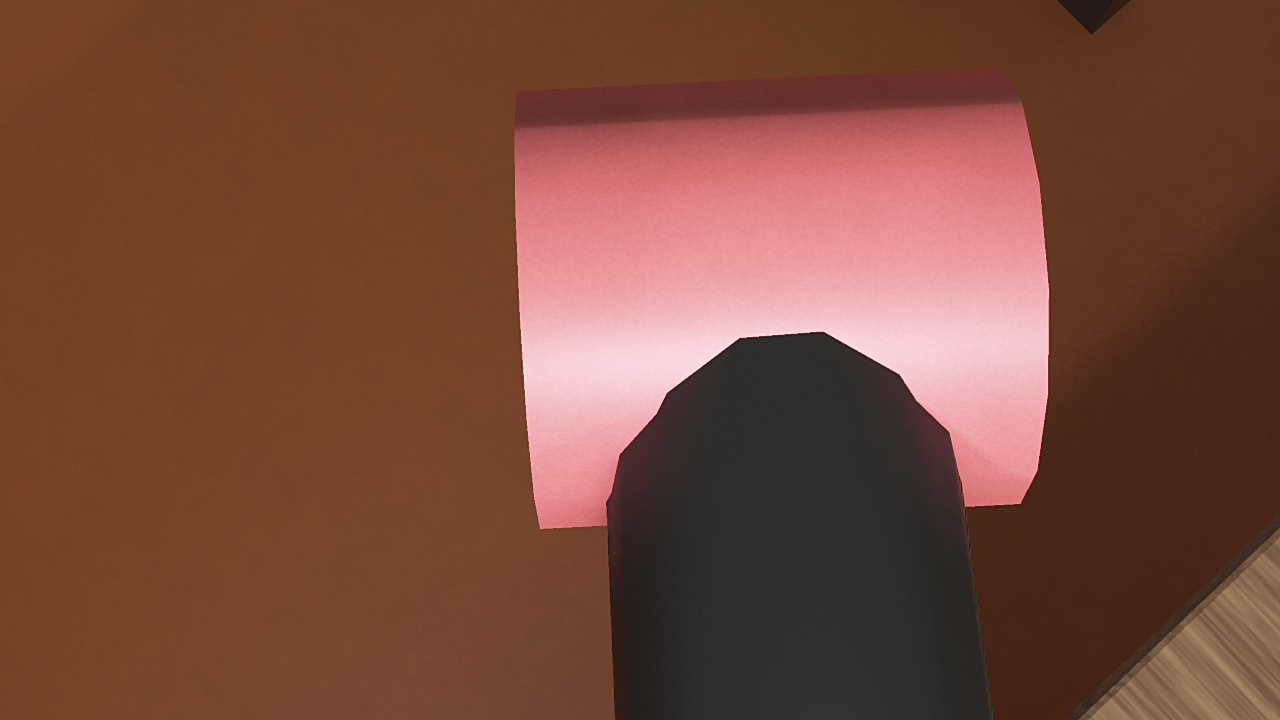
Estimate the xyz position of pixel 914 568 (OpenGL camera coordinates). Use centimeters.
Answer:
(4.1, -3.1, -29.7)

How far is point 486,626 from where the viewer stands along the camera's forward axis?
5.099 ft

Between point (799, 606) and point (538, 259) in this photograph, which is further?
point (538, 259)

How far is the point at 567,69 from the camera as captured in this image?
163.6 cm

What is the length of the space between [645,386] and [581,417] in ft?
0.037

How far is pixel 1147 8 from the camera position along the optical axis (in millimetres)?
1645

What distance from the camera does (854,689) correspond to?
0.283 metres

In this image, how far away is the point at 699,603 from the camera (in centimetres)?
29.5

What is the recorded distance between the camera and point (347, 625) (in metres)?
1.554

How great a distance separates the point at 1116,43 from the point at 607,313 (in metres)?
1.410

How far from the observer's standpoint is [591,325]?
12.24 inches

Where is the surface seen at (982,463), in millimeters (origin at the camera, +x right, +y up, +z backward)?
(56, -17, -325)

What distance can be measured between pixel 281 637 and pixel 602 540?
260 millimetres

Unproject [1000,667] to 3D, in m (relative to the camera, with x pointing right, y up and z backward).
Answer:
(0.279, -0.238, -1.548)

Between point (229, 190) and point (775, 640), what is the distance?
138.7 cm

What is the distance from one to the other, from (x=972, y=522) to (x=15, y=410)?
2.492 feet

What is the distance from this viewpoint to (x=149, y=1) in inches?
64.85

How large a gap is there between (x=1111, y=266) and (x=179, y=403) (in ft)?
2.463

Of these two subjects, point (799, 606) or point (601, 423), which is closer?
point (799, 606)

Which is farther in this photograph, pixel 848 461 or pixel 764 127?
pixel 764 127

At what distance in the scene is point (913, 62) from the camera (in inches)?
64.45
